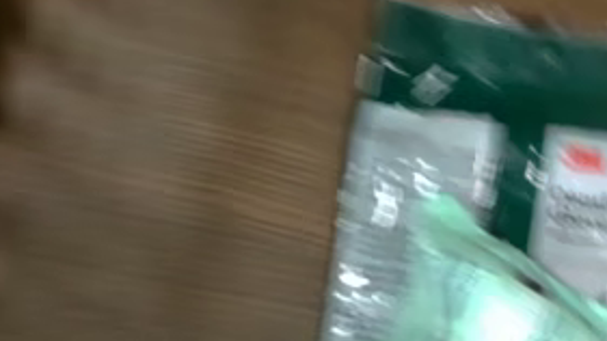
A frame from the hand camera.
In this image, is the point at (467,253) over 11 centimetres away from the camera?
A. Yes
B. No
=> A. Yes
